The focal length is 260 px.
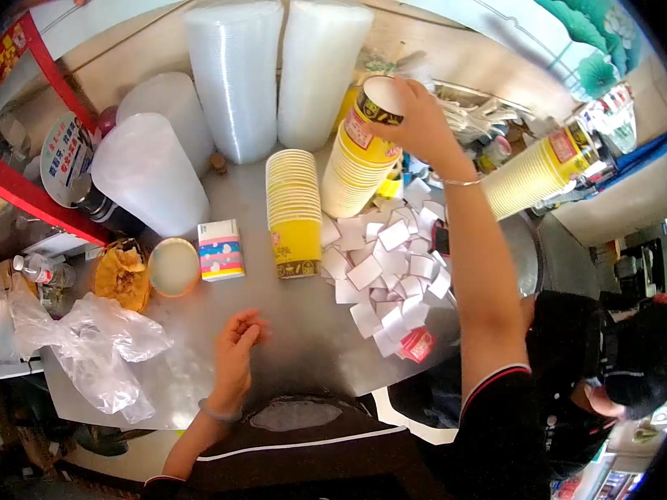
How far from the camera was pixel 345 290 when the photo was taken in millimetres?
569

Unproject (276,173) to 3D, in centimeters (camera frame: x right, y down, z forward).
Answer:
(-11.9, -16.0, 51.0)

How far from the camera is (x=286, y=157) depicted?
0.51m

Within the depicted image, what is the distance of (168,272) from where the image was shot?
451 millimetres

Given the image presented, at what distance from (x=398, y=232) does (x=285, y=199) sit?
0.29m

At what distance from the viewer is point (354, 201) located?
1.858ft

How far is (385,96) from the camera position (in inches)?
11.71

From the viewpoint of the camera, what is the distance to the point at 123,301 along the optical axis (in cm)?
42.6

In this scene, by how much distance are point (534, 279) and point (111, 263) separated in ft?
4.32

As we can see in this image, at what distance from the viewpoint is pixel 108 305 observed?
0.36 m

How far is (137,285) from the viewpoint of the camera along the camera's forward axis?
17.73 inches

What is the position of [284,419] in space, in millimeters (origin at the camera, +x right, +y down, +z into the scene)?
(-59, 217, 271)

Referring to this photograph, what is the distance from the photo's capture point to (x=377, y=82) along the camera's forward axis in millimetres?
303

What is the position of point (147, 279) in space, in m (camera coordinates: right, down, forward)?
(-0.399, 0.064, 0.442)
